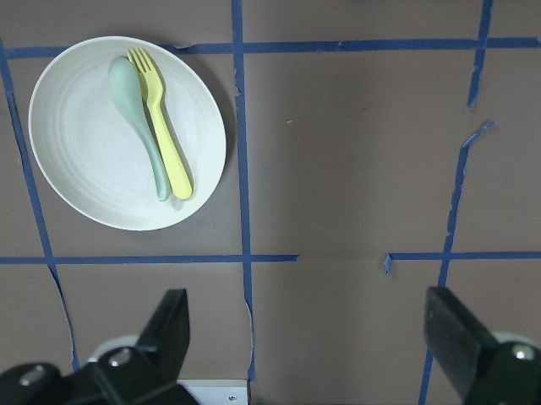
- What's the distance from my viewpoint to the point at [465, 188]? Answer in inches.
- ~17.4 inches.
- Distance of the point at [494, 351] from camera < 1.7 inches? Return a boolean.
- False
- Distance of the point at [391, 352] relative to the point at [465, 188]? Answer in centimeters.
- ~23.8 centimeters.
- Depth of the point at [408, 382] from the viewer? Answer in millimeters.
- ~544 millimeters.
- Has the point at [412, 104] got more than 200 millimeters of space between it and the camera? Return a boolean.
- True
